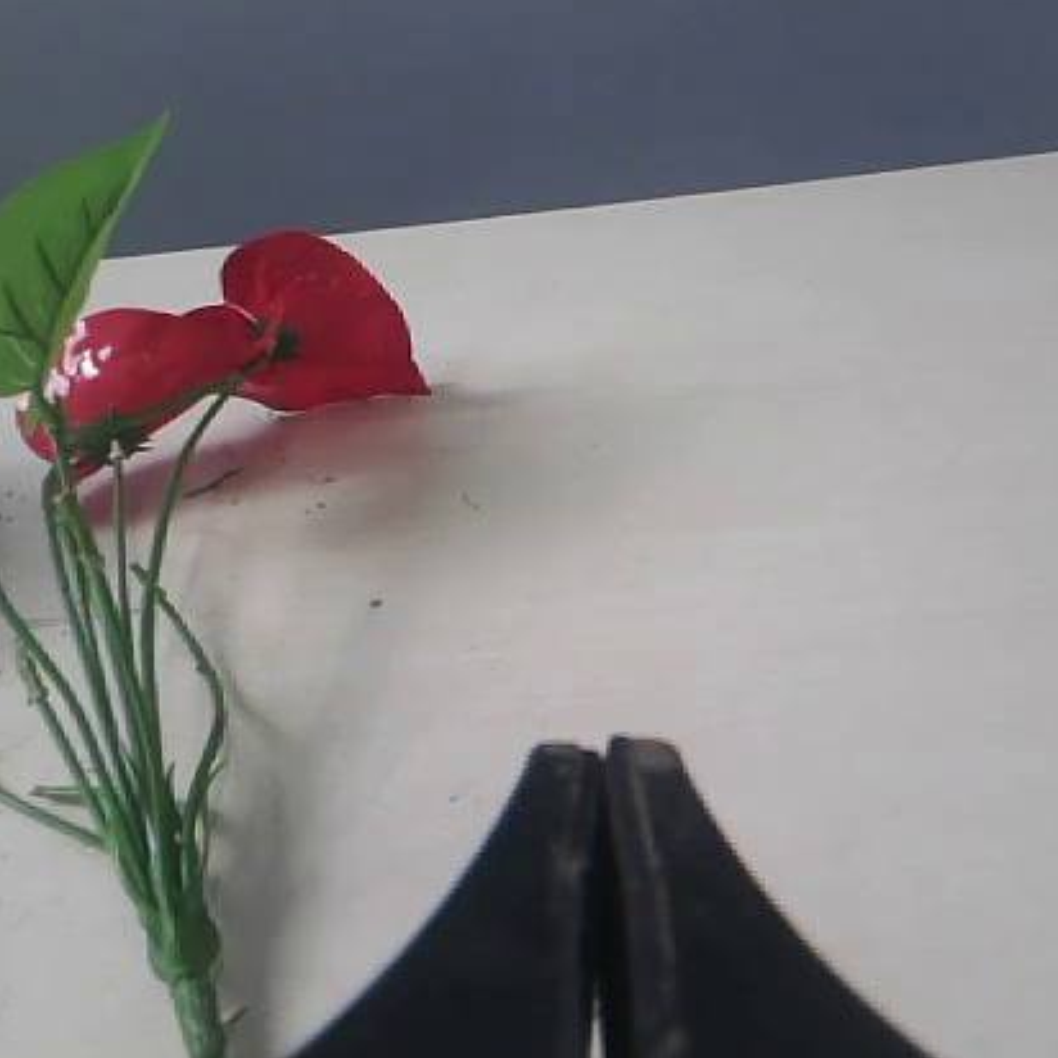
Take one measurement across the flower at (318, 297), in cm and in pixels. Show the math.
Actual size ≈ 6.9 cm
Endpoints: (307, 232), (336, 402)
Apparent size = sqrt((336 - 307)^2 + (402 - 232)^2) = 172 px
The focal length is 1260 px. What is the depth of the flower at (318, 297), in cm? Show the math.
Depth = focal length * actual size / apparent size = 1260 * 6.9 / 172 = 50.5 cm
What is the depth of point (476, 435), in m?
0.50
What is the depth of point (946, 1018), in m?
0.28
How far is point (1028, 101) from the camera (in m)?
0.98
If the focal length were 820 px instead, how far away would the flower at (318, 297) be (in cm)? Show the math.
Depth = focal length * actual size / apparent size = 820 * 6.9 / 172 = 32.9 cm
